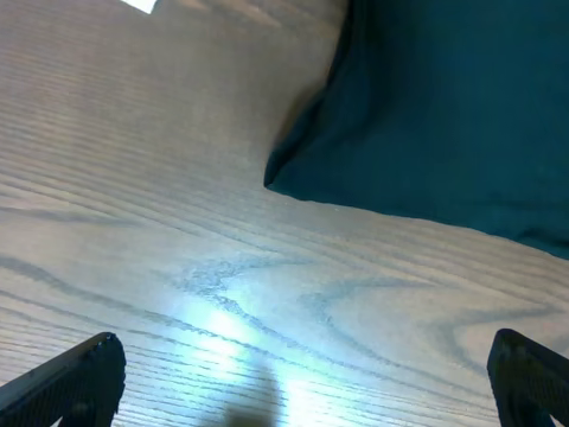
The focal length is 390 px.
The spot at (260, 225) has a depth from the camera of 32cm.
Looking through the camera, the spot at (560, 292) is about 32cm away.
The photo places the spot at (318, 262) at a depth of 32cm.
